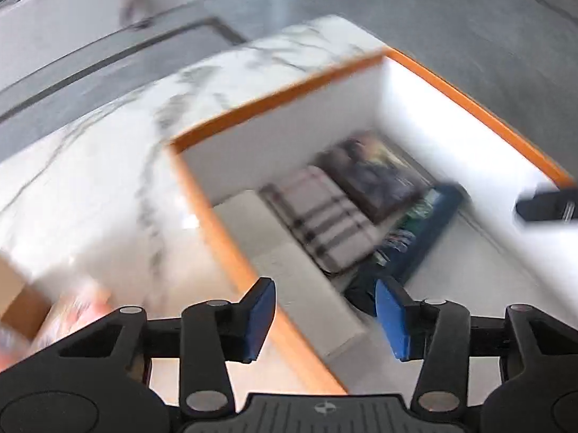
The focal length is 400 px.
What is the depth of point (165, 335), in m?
0.088
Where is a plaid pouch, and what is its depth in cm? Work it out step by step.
Location: (315, 209)
Edge pixels: (295, 238), (346, 195)
Apparent size = sqrt((346 - 295)^2 + (238 - 195)^2) = 67 px
Physical size: about 6.1 cm
Distance from the camera = focal length * physical size / apparent size = 400 * 6.1 / 67 = 36.4 cm
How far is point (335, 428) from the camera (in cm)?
5.3
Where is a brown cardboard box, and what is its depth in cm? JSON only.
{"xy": [20, 307], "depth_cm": 24.2}
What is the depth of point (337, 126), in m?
0.376
